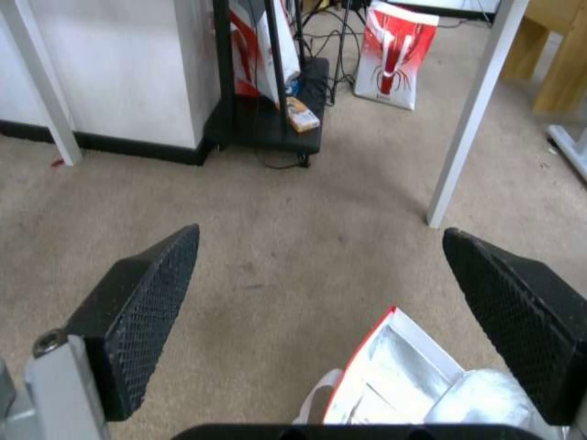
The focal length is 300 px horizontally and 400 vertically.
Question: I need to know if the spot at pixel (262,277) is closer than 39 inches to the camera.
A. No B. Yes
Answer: B. Yes

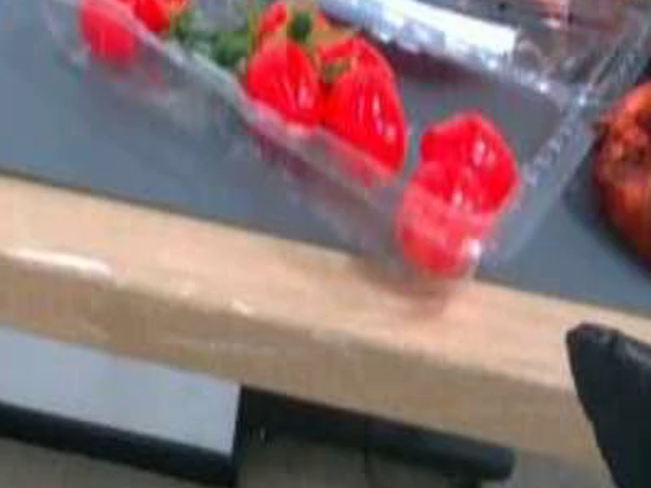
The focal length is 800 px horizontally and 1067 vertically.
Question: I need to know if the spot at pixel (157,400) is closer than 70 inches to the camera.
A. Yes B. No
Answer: A. Yes

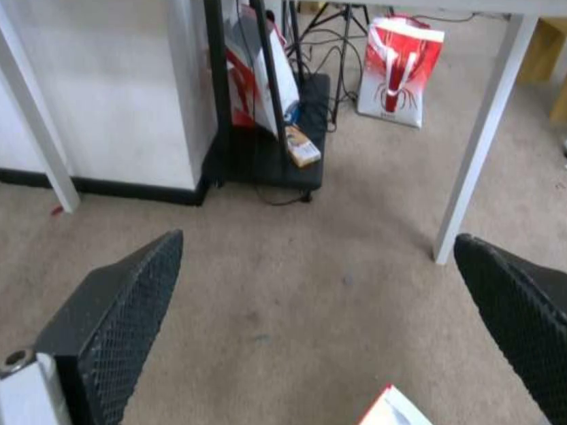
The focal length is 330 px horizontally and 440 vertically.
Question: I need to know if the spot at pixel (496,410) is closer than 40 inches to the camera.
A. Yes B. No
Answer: A. Yes

